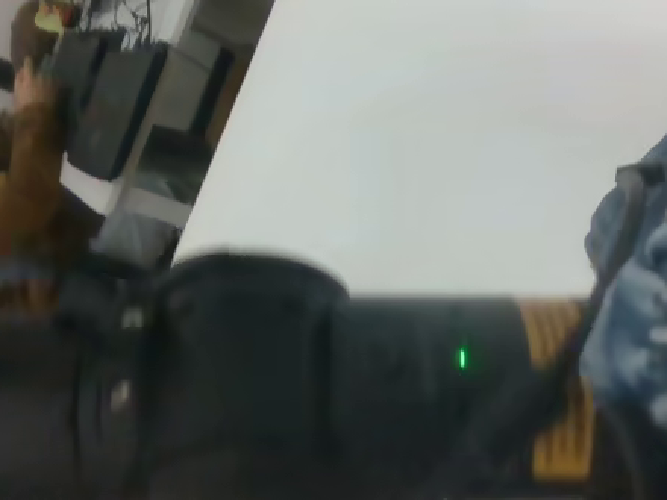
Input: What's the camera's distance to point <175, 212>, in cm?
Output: I'd estimate 190 cm.
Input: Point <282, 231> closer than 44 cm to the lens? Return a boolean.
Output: false
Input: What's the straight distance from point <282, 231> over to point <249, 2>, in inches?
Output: Roughly 54 in.
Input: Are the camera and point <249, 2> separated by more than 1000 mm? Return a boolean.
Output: true
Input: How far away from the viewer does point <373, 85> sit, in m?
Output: It's about 0.73 m away.
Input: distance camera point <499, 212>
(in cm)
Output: The depth is 55 cm.
